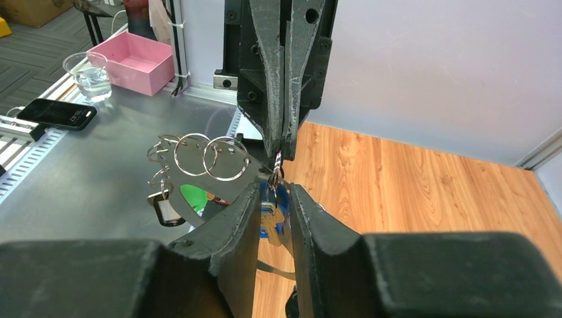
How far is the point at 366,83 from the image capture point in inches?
28.32

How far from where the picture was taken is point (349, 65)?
69.3 centimetres

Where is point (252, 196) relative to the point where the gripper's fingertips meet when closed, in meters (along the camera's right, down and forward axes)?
(-0.005, -0.001, -0.026)

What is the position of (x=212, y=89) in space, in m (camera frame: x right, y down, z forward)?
(-0.182, -0.188, 0.789)

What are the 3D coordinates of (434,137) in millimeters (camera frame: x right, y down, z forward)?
(446, -57, 807)

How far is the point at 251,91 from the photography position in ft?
0.625

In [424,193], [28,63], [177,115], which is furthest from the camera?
[28,63]

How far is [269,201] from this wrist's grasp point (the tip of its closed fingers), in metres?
0.007

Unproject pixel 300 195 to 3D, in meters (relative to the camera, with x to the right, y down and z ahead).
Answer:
(0.010, 0.017, 0.124)

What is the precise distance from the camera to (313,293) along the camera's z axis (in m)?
0.068

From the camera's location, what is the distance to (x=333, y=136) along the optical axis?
2.471ft

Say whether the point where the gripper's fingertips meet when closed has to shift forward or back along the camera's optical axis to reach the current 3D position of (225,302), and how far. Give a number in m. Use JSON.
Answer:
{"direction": "back", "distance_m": 0.086}

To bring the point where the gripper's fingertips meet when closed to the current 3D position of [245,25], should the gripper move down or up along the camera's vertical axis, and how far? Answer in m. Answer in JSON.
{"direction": "up", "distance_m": 0.099}

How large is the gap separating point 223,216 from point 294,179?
0.547 m

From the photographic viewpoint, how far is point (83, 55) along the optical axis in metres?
0.691

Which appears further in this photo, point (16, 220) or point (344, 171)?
point (344, 171)

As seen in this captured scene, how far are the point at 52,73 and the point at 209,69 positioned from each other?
6.304ft

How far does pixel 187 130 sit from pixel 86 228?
11.53 inches

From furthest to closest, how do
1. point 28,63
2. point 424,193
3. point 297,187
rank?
1. point 28,63
2. point 424,193
3. point 297,187

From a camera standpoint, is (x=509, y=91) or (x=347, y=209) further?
(x=509, y=91)

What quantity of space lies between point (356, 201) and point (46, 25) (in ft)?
9.876

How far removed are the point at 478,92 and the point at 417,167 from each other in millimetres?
231

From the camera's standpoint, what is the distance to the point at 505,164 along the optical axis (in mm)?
827

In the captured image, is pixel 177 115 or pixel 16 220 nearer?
pixel 16 220

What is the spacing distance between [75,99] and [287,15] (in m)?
0.736

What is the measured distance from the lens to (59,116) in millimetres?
638

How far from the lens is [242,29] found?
176 millimetres
